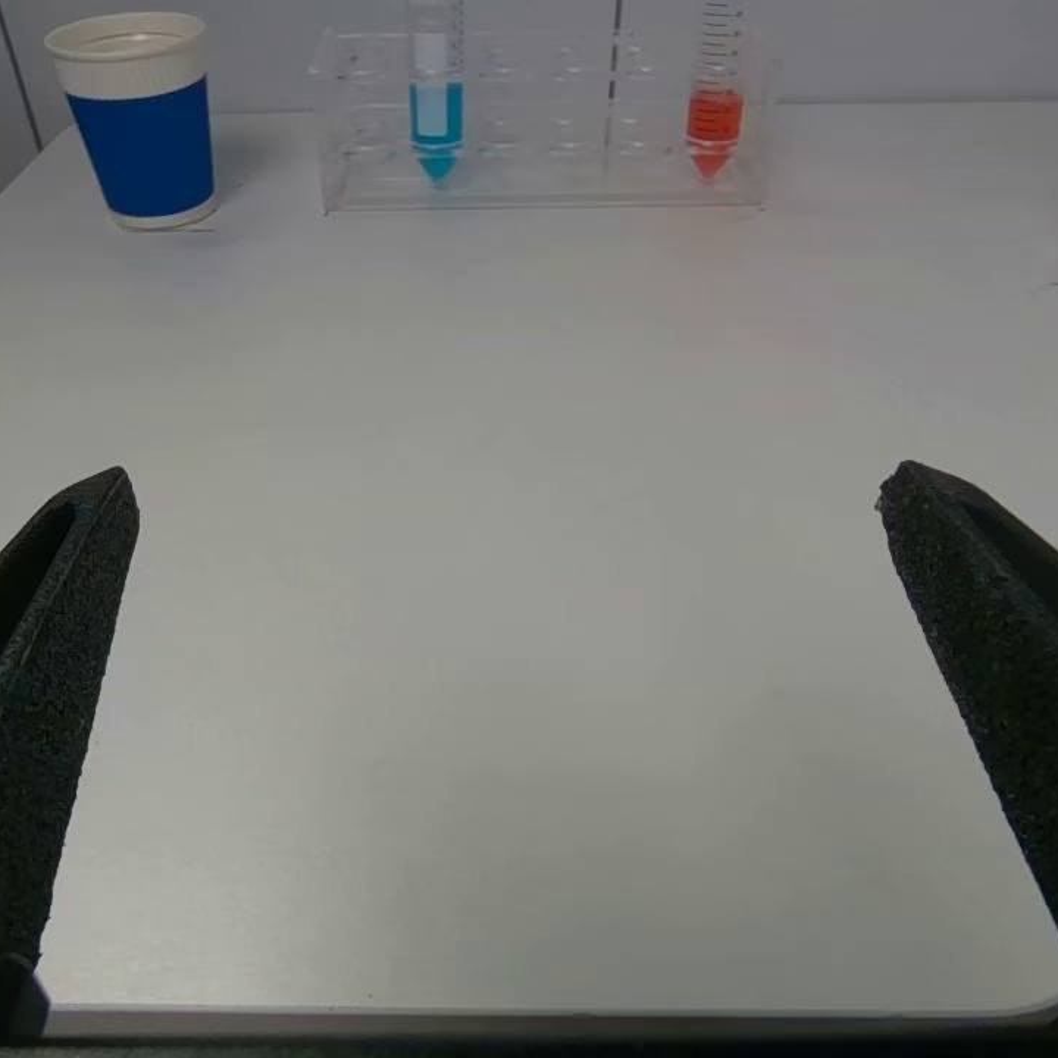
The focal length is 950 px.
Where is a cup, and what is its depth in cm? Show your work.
Location: (132, 56)
Edge pixels: (77, 125), (209, 117)
Apparent span = sqrt((209 - 77)^2 + (125 - 117)^2) = 132 px
Physical span: about 6.5 cm
Depth = focal length * physical span / apparent span = 950 * 6.5 / 132 = 46.8 cm
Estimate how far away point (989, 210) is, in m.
0.508
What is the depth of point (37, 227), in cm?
52.0
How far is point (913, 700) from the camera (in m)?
0.266
